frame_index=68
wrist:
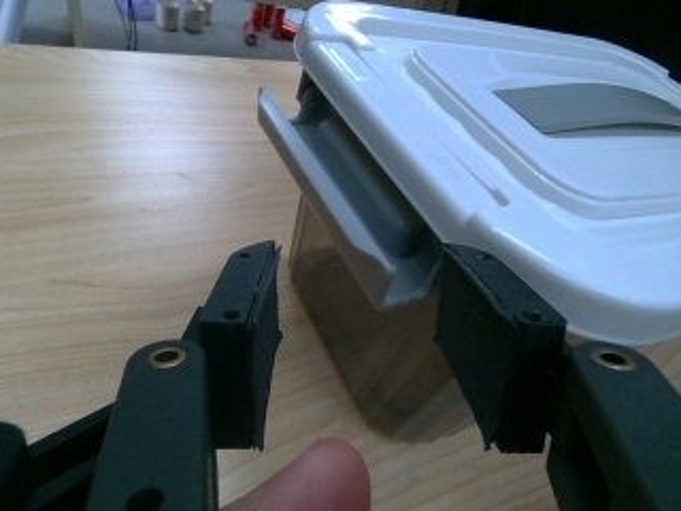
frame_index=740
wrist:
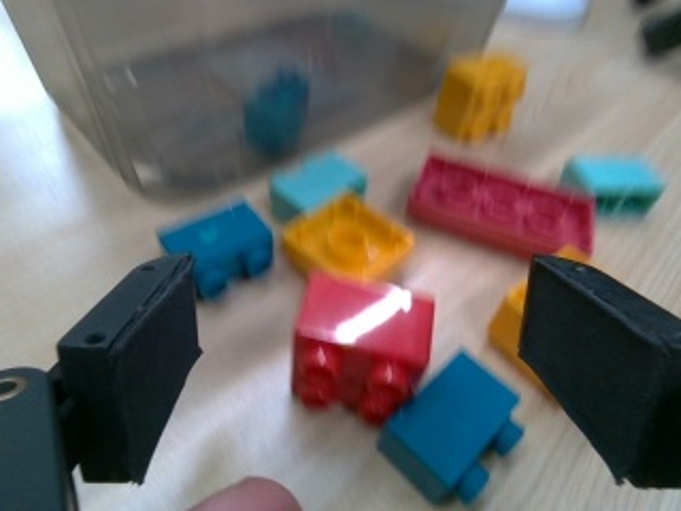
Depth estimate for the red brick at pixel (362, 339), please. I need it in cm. About 10.8 cm.
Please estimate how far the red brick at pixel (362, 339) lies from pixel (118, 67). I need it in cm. About 9.8 cm.
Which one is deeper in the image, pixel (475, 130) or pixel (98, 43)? Pixel (475, 130).
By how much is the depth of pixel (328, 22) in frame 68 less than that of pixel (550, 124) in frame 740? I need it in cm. 4.8 cm.
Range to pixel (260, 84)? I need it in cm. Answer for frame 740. About 14.9 cm.
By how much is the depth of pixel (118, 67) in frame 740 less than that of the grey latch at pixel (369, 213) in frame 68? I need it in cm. 3.2 cm.
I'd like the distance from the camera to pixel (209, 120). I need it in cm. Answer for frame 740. About 14.6 cm.
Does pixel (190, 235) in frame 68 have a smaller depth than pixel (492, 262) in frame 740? No.
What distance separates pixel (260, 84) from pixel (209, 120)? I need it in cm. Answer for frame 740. About 2.0 cm.
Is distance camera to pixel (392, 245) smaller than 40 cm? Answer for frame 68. Yes.
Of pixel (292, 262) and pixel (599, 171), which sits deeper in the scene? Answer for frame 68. Pixel (292, 262).
